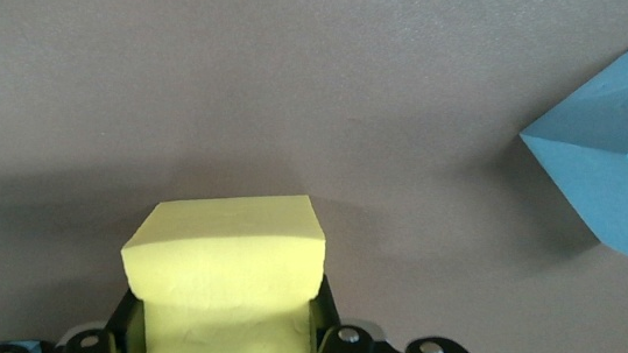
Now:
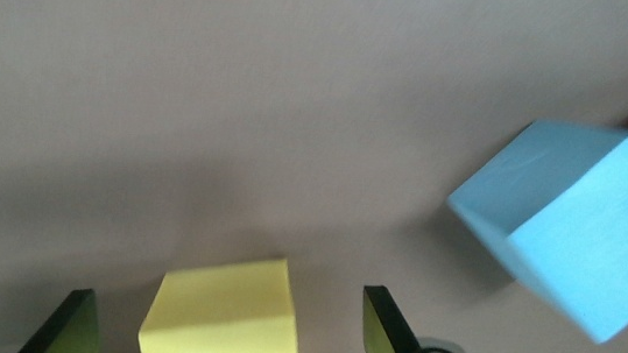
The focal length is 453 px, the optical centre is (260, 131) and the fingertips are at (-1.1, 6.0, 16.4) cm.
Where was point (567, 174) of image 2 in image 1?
out of view
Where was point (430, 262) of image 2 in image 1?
[492, 213]
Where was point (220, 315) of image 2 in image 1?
[226, 231]
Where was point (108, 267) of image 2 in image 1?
[91, 189]
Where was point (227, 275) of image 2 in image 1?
[236, 204]
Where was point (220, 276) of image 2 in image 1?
[228, 205]
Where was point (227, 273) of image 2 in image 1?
[236, 202]
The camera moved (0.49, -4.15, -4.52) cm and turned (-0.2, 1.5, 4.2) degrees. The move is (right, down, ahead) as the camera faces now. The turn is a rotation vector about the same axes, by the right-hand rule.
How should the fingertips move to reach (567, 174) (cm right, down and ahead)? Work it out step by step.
In image 1: out of view, so can't triangulate
Depth: about 17.6 cm
Right of the camera: about 12.1 cm
Down from the camera: about 1.7 cm
Offset = (right, down, depth) - fingertips = (12.1, 1.7, 17.6) - (-1.1, 6.0, 16.4) = (13.2, -4.3, 1.2) cm
Between the fingers? no
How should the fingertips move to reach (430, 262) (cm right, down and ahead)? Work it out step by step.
In image 1: (492, 213)
Lens distortion: small
Without the rotation = (492, 213) rotated by (0.2, -1.5, -4.2) degrees = (482, 194)
Shift in y = 194 - 262 = -68 px
Pixels from centre = 194 - 131 = 63 px
Depth = (focal length * move down - pixels from centre * move ahead) / shift = (453 * (-4.15) - 63 * (-4.52)) / (-68) = (-1879.95 - (-284.76)) / (-68) = -1595.19 / (-68) = 23.5 cm
Right of the camera = (x - centre x) * depth / focal length = (430 - 260) * 23.5 / 453 = 8.8 cm
Down from the camera = (y - centre y) * depth / focal length = (262 - 131) * 23.5 / 453 = 6.8 cm
Offset = (right, down, depth) - fingertips = (8.8, 6.8, 23.5) - (-1.1, 6.0, 16.4) = (9.9, 0.8, 7.1) cm
Between the fingers? no
